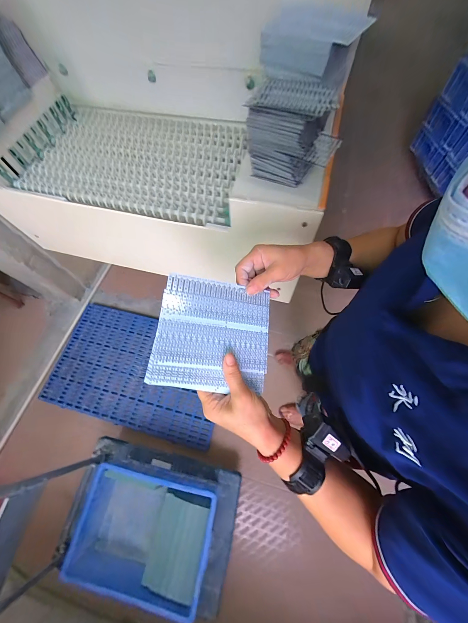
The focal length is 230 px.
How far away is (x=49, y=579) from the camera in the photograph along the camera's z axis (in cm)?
95.1

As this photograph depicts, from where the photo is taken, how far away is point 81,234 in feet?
2.57

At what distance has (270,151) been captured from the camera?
1.407ft

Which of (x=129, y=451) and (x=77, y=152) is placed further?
(x=129, y=451)

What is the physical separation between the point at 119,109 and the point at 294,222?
766mm

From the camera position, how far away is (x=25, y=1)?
635 millimetres

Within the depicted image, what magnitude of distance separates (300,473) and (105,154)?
3.074 ft

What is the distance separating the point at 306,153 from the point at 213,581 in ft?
4.51

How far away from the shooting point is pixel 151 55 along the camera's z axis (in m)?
0.65

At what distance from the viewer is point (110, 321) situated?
144.2 cm

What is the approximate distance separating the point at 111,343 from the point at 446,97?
254.0 cm

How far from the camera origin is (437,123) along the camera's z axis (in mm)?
1560

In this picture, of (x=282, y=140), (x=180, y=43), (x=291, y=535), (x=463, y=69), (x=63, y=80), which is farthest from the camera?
(x=463, y=69)

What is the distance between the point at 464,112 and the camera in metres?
1.39

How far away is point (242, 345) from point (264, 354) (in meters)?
0.04

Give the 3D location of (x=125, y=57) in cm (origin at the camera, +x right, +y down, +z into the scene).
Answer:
(-33.8, -79.1, 73.0)

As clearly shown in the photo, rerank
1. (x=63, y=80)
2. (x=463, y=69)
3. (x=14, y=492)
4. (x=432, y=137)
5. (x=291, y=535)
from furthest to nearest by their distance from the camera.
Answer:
(x=432, y=137)
(x=463, y=69)
(x=291, y=535)
(x=63, y=80)
(x=14, y=492)

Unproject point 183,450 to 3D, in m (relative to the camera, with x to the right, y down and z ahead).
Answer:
(-0.242, 0.666, 1.121)

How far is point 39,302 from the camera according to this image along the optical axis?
155.9 centimetres

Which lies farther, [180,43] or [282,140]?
[180,43]

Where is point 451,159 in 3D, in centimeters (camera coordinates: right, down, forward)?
(138.6, -97.3, 149.4)

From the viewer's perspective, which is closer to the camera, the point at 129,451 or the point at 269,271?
the point at 269,271

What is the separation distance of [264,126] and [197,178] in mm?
310
